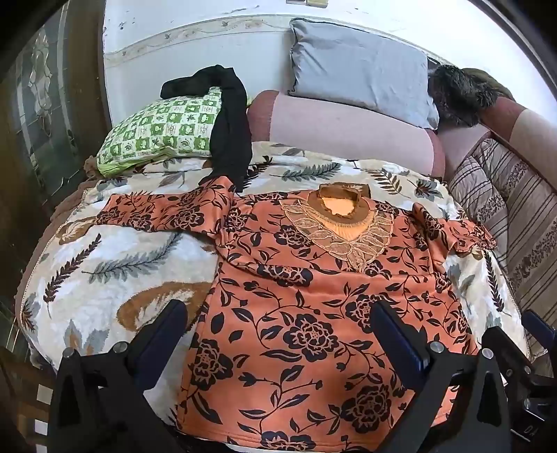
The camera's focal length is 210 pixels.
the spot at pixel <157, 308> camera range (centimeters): 27.6
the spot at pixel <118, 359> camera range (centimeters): 5.4
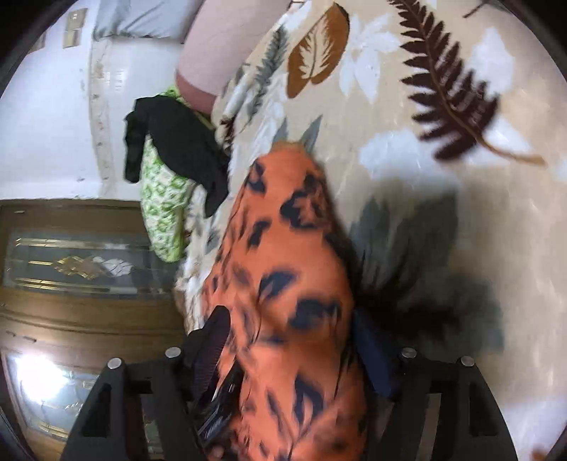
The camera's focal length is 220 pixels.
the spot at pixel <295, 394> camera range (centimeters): 9.3
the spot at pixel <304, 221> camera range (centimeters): 12.7
